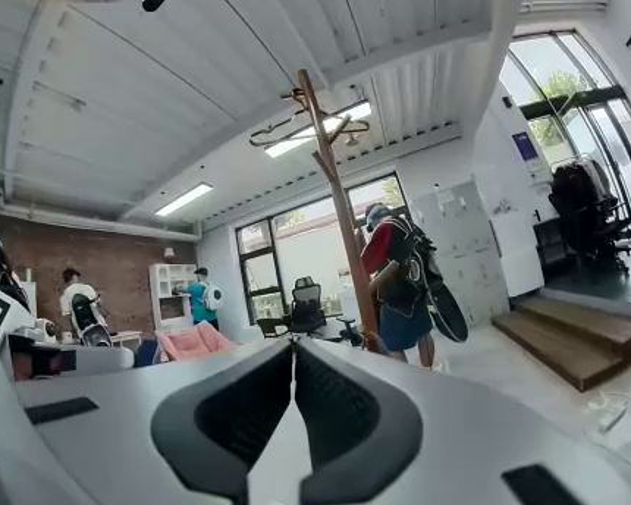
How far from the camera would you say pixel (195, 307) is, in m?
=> Close to 3.644 metres.
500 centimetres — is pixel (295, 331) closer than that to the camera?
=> yep
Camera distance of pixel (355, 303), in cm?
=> It's about 318.0 centimetres away.
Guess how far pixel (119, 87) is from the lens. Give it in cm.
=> It's 114.9 centimetres away.
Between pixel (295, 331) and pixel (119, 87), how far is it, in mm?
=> About 3655 millimetres, straight-line.
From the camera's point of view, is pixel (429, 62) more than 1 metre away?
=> yep
